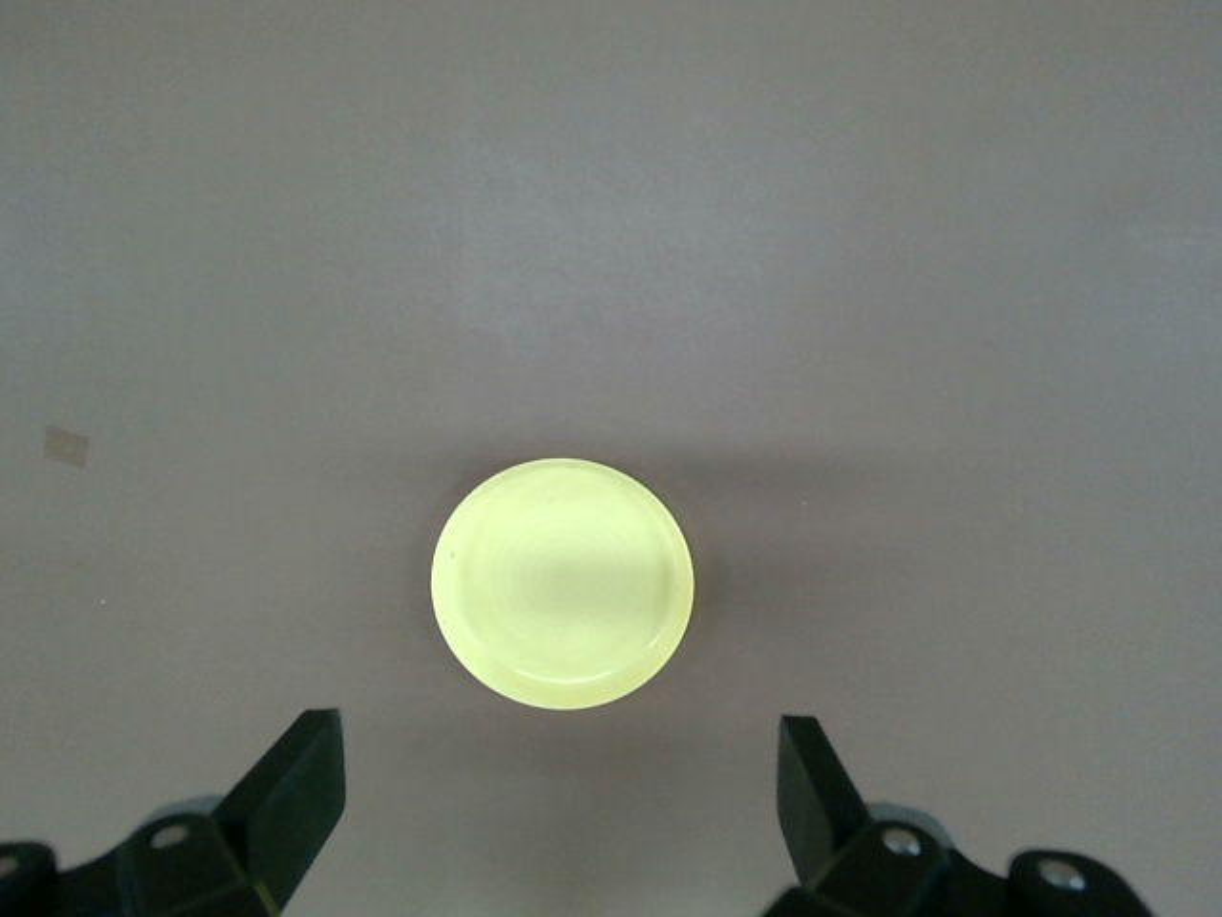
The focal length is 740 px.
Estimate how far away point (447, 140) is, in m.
0.489
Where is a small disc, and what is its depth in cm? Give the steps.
Location: (562, 581)
Edge pixels: (432, 584), (694, 584)
Size in the image = 694 − 432 = 262 px
Physical size ≈ 18.5 cm
Distance = focal length × physical size / size in the image = 740 × 18.5 / 262 = 52.3 cm
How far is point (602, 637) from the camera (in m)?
0.542
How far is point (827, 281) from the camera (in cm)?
50.4
